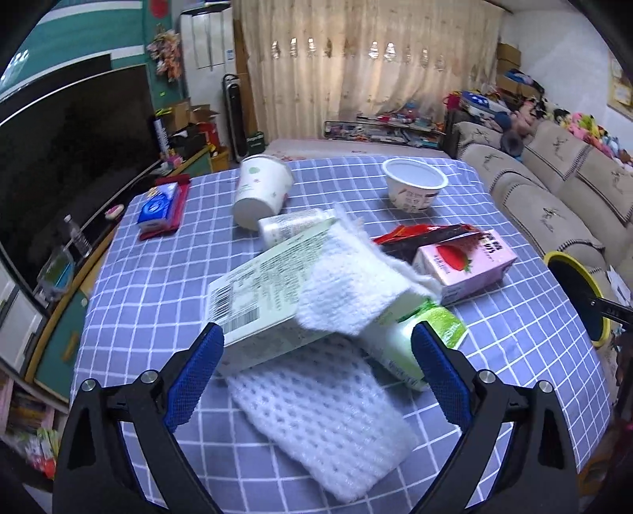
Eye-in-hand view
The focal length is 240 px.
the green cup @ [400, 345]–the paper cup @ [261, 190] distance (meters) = 0.212
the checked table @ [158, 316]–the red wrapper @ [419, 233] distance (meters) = 0.263
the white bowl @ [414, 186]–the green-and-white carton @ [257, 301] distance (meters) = 0.231
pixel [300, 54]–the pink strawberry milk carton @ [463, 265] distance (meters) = 2.760
